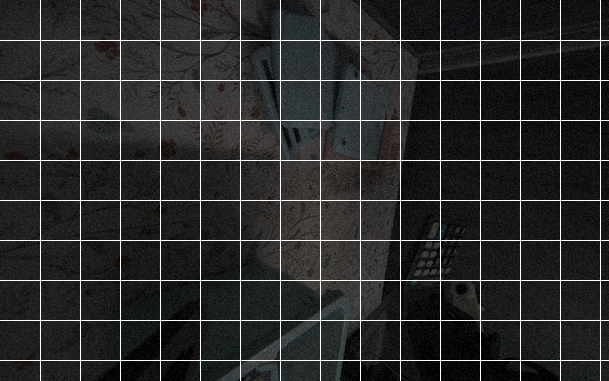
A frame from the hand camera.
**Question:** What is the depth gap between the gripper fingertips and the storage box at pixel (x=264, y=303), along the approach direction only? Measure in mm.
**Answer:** Estimated 75 mm.

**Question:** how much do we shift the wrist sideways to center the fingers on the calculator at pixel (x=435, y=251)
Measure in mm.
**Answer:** Maybe 197 mm to the right.

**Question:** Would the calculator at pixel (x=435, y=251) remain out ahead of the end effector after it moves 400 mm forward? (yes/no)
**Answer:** No.

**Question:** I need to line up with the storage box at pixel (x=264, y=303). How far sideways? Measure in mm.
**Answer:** Just about 38 mm to the left.

